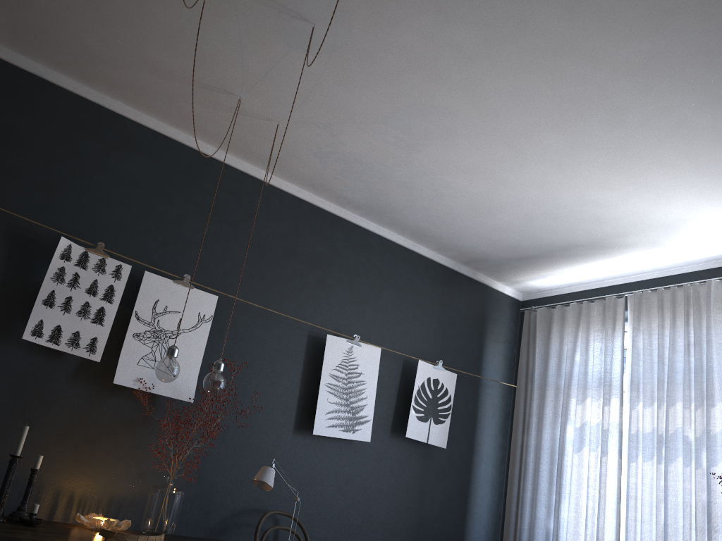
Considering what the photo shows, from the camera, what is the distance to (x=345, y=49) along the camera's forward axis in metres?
2.89

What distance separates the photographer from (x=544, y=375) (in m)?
4.93

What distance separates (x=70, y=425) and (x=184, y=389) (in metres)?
0.60

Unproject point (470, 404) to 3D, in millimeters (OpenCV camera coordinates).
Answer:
(879, 996, 5011)

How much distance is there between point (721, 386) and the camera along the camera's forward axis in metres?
3.84

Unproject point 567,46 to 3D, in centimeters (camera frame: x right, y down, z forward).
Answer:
(87, -99, 263)

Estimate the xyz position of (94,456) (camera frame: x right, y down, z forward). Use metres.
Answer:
(-1.41, 0.93, 3.29)

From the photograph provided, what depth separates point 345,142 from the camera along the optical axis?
366cm

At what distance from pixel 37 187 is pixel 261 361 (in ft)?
5.30

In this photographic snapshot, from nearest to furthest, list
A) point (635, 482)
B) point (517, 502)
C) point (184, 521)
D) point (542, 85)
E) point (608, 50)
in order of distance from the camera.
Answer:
point (608, 50) < point (542, 85) < point (184, 521) < point (635, 482) < point (517, 502)

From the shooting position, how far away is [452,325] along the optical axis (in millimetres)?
5032

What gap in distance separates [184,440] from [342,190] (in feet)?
6.20

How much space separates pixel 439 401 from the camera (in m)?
4.67

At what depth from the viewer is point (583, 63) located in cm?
272

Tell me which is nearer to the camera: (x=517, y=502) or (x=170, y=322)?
(x=170, y=322)

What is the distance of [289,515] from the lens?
3803 millimetres

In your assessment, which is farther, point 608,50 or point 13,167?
point 13,167

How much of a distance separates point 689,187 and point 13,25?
3673 millimetres

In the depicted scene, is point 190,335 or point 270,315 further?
point 270,315

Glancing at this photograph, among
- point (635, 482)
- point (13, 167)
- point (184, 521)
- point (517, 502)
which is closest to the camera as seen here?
point (13, 167)

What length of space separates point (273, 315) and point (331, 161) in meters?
1.06

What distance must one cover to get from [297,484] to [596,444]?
2102 mm

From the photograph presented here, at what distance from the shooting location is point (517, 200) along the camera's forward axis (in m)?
3.97
